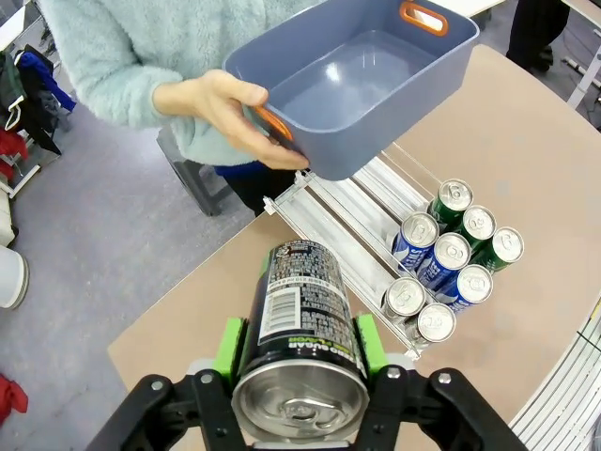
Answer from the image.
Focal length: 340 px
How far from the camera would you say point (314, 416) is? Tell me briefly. Somewhere near 10.5 cm.
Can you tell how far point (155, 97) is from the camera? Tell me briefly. Approximately 37.5 cm.
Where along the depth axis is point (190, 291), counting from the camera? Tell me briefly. Estimated at 60.1 cm.
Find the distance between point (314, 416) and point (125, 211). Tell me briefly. I'd say 194.4 cm.
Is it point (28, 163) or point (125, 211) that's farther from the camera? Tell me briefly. I think point (28, 163).
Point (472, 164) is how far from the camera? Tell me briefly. Around 61.4 cm.
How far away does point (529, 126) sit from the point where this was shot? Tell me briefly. I'd estimate 62.9 cm.
